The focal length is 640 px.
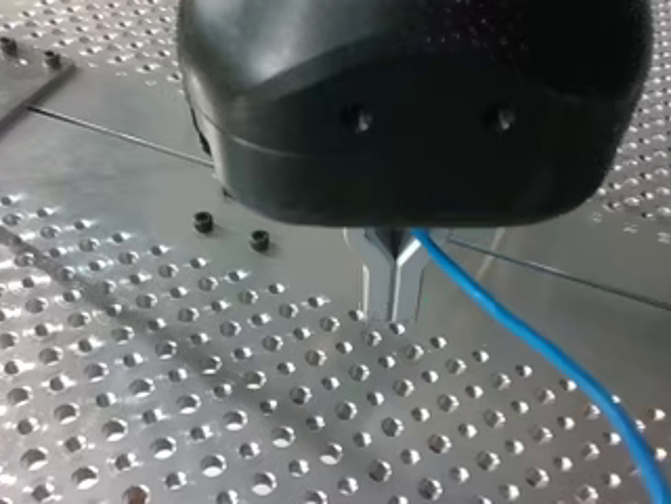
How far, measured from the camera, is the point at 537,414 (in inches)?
10.76

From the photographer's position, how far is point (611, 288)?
335 mm

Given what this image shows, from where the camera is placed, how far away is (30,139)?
1.146ft

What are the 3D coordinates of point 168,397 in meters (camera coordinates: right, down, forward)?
(-0.066, 0.058, 0.253)

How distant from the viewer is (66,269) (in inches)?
11.52

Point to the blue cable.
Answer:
[539,343]

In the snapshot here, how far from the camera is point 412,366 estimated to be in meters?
0.28

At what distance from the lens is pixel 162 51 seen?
428mm

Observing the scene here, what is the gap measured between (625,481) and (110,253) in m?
0.25

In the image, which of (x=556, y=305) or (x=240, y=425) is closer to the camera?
(x=240, y=425)

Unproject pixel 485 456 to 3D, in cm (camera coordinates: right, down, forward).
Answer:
(6.1, 8.3, 25.7)

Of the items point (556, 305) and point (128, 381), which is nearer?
point (128, 381)

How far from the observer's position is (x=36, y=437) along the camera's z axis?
23.5cm

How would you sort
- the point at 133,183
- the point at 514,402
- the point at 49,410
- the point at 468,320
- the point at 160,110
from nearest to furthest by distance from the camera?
the point at 49,410
the point at 514,402
the point at 468,320
the point at 133,183
the point at 160,110

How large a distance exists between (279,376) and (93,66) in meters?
0.25

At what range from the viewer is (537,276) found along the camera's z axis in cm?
33.2

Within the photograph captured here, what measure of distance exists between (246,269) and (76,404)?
0.10 meters

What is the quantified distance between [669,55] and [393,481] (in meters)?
0.45
